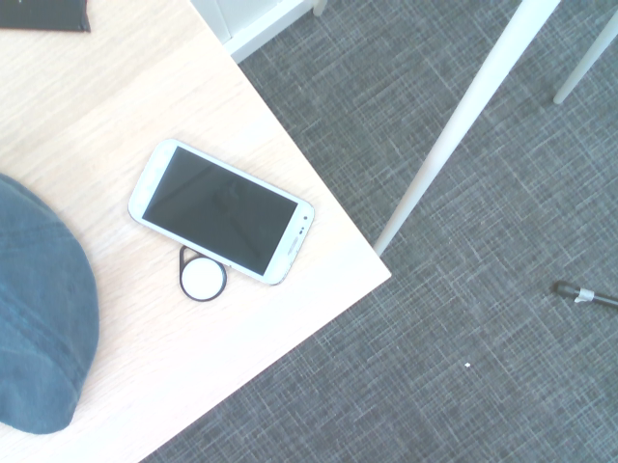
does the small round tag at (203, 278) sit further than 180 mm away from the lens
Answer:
yes
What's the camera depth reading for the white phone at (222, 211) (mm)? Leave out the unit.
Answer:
432
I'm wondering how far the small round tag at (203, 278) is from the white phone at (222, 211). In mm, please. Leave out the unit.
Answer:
52
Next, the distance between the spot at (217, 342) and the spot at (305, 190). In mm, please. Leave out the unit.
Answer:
132
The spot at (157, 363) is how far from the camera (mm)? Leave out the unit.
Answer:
438
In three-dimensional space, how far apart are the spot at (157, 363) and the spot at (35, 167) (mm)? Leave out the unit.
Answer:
173
